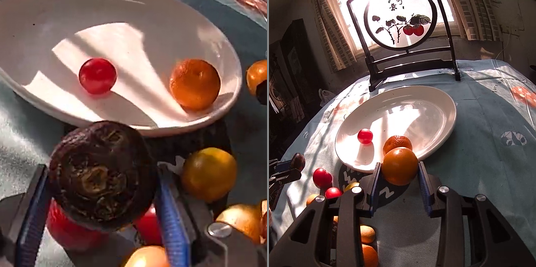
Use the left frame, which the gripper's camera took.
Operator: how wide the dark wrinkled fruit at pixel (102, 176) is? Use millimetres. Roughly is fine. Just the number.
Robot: 40
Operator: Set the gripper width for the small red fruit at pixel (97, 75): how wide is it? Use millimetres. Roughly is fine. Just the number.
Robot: 31
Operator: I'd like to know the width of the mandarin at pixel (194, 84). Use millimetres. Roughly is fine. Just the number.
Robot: 47
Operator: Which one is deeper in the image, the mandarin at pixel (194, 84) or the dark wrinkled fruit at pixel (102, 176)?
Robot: mandarin
